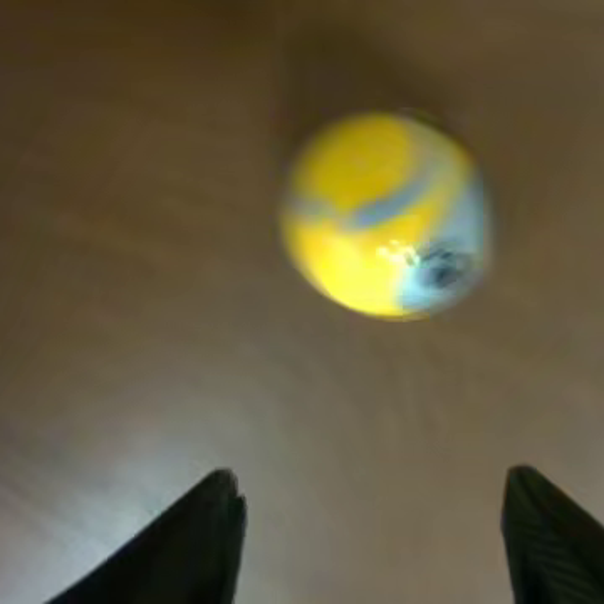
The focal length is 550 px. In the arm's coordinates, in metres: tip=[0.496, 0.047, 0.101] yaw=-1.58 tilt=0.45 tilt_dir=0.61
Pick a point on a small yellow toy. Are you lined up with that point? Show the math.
Small yellow toy: at (385, 212)
Going straight down, the gripper lands at: (455, 368)
Offset right in the picture ≈ -0.015 m
Offset up in the picture ≈ 0.054 m
Picture right, in the arm's axes = (cos(yaw), sin(yaw)) = (cos(-1.58), sin(-1.58)) = (-0.009, -1.000)
Picture up, in the arm's axes = (-sin(yaw), cos(yaw)) = (1.000, -0.009)
Move = offset right · picture right + offset up · picture up = -0.015 · (-0.009, -1.000) + 0.054 · (1.000, -0.009) = (0.054, 0.015) m
Goal = tip + move = (0.496, 0.047) + (0.054, 0.015) = (0.550, 0.062) m
Length of the move = √(0.054² + 0.015²) = 0.056 m
Lined up (within 0.02 m)? 0.056 ≥ 0.02, so no
